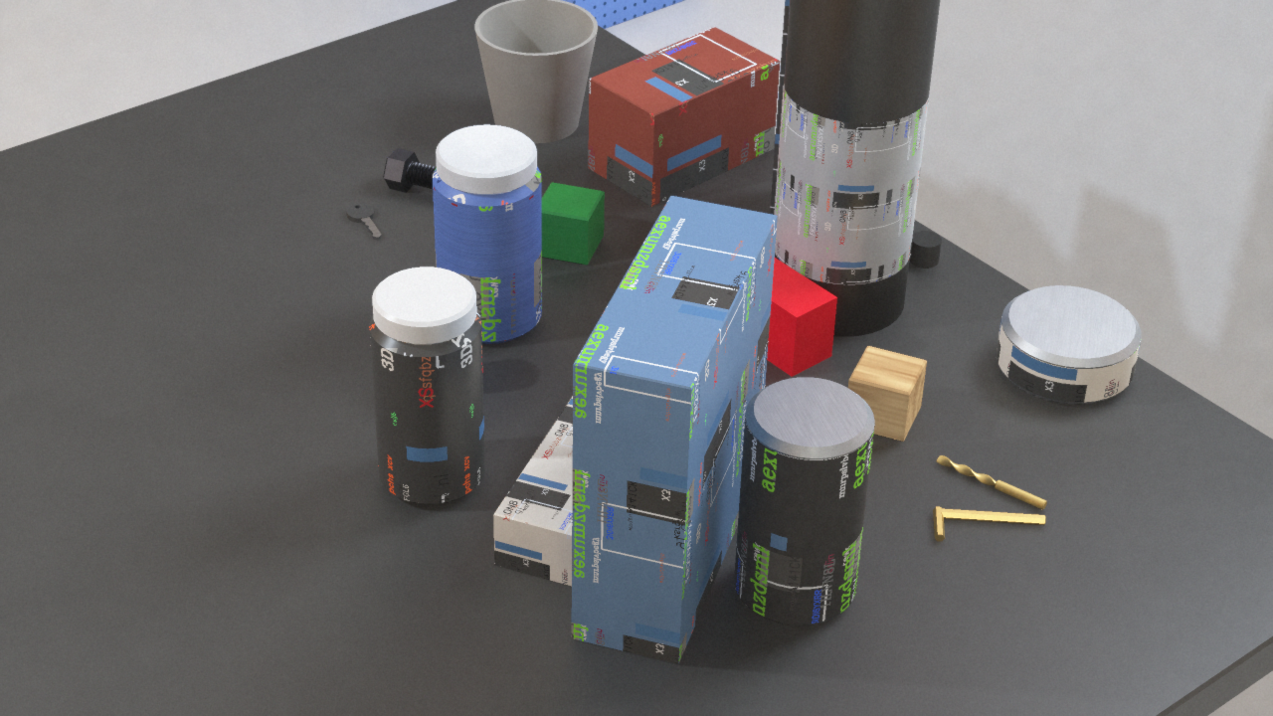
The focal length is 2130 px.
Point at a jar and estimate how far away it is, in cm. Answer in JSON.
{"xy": [428, 385], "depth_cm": 115.0}
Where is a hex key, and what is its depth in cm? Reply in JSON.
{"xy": [981, 516], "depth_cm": 120.4}
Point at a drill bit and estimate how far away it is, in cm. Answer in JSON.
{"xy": [997, 484], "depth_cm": 122.7}
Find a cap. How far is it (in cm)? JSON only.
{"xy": [925, 249], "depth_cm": 140.3}
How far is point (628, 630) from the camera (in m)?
1.11
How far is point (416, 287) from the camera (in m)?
1.16
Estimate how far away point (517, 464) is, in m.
1.24
